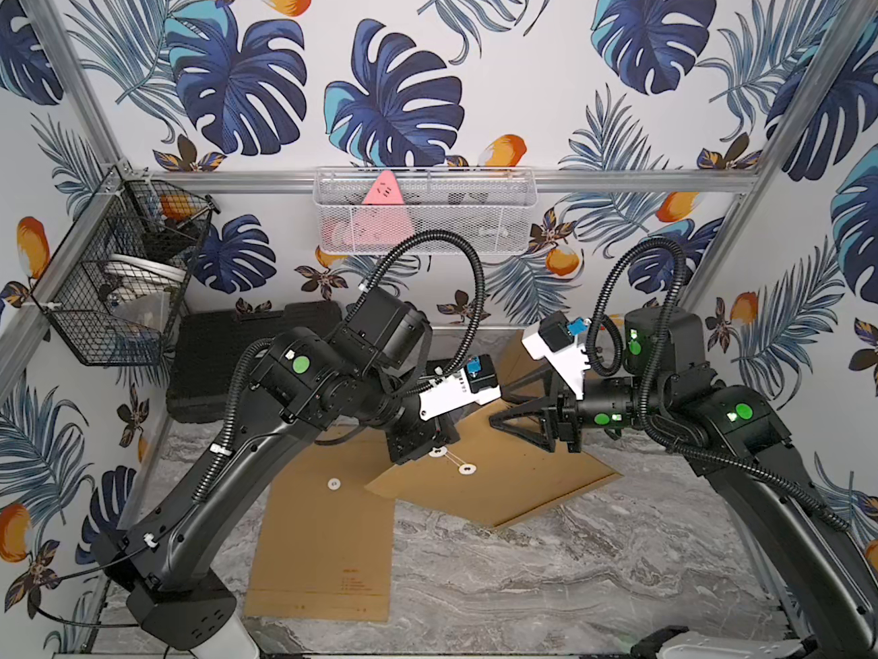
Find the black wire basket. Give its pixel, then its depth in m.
(106, 299), 0.858 m
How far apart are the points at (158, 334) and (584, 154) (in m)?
0.81
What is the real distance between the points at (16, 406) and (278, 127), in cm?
61.0
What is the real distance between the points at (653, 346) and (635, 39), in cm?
59.0
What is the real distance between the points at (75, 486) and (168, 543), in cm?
56.6
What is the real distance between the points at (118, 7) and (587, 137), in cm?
78.1
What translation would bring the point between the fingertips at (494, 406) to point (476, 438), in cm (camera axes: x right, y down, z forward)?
-2.0, 4.1, 1.5
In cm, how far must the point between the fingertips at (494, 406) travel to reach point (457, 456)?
9.0
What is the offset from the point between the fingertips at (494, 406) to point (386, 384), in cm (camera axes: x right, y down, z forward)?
-12.9, -2.7, -10.5
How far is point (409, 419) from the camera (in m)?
0.54
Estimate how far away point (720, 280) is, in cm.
111.7
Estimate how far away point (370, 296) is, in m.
0.48
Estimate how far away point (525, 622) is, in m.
0.82
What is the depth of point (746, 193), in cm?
96.3
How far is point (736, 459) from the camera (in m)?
0.43
